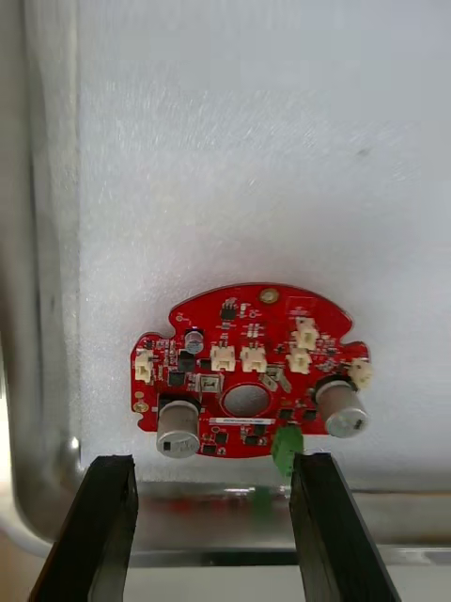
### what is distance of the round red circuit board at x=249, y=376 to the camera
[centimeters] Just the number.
14.1

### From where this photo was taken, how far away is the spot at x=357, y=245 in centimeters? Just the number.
13.9

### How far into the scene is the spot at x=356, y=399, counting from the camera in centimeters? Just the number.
13.7

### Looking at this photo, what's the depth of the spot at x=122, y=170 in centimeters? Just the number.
12.2

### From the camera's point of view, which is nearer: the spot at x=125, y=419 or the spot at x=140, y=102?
spot at x=140, y=102

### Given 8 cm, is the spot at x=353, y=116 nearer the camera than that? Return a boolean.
false

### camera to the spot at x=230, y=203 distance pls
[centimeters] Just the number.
12.9

